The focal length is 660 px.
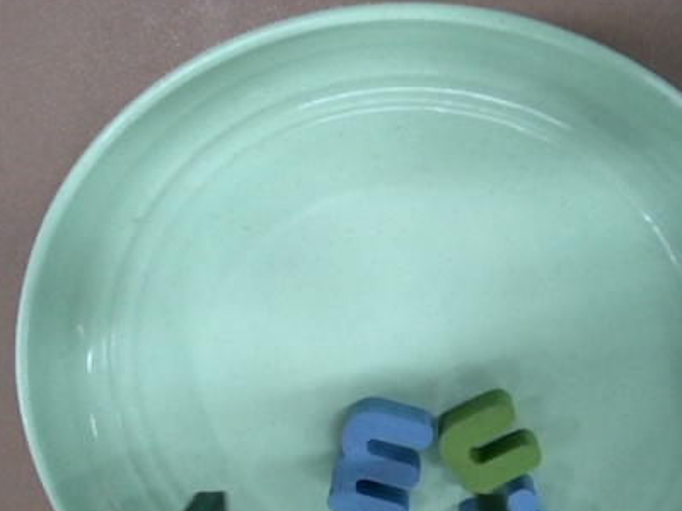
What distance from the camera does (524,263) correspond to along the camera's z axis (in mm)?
168

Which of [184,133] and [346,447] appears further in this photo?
[346,447]

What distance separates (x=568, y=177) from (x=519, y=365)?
5.2 centimetres

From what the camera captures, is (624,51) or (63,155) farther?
(63,155)

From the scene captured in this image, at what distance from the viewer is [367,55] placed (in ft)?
0.493

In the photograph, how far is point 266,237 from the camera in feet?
0.583

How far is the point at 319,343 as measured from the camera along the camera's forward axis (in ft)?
0.601

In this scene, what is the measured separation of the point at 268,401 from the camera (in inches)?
7.51

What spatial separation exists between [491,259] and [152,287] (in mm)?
92

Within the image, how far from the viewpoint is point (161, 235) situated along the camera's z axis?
180 millimetres

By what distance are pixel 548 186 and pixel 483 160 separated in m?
0.017

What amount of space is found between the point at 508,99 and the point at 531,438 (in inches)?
3.52

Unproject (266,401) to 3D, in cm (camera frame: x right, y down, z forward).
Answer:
(-2.1, 4.2, 19.1)

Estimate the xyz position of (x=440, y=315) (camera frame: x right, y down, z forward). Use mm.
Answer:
(27, 16, 175)

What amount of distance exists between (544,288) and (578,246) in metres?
0.014

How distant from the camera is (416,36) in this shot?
142 millimetres

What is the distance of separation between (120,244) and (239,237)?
0.031 metres

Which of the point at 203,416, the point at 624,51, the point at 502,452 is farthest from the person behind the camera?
the point at 203,416

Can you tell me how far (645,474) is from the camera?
0.574 ft

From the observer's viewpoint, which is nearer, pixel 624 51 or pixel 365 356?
pixel 624 51

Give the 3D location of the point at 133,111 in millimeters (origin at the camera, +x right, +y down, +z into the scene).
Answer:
(-45, -31, 150)

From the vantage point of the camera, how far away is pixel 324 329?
182 millimetres

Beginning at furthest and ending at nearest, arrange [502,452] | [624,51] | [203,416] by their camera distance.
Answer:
[203,416]
[502,452]
[624,51]
